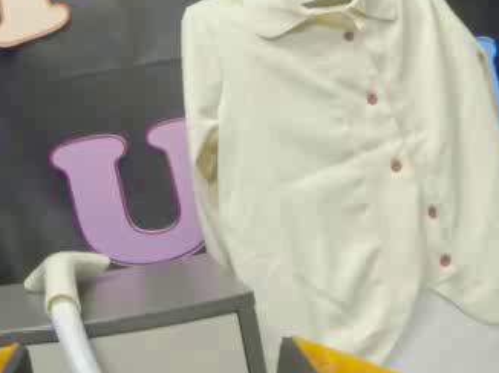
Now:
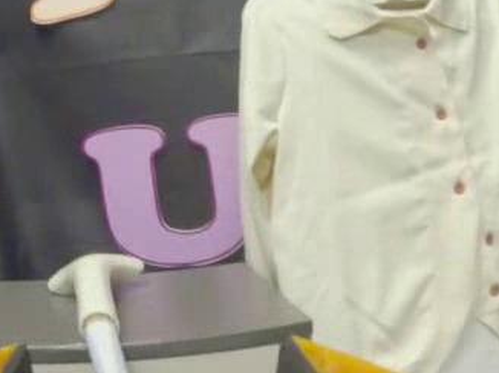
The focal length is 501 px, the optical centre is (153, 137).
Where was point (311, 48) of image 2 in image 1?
[244, 48]
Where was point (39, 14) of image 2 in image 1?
[0, 37]
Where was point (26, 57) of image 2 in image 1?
out of view
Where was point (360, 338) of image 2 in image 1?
[315, 313]
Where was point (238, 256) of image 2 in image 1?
[201, 248]
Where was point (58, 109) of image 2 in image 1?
[26, 125]
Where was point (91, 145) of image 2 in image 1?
[58, 157]
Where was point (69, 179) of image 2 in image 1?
[41, 190]
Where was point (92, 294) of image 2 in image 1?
[56, 281]
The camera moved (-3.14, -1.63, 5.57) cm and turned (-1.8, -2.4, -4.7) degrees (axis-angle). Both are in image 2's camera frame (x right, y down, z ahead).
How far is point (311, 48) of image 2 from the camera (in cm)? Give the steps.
Match in image 1: (244, 48)
Lens distortion: too large to triangulate
Depth by eye ≈ 54.5 cm
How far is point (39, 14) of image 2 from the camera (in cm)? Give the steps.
Match in image 1: (0, 37)
Lens distortion: too large to triangulate
Depth by eye ≈ 87.9 cm
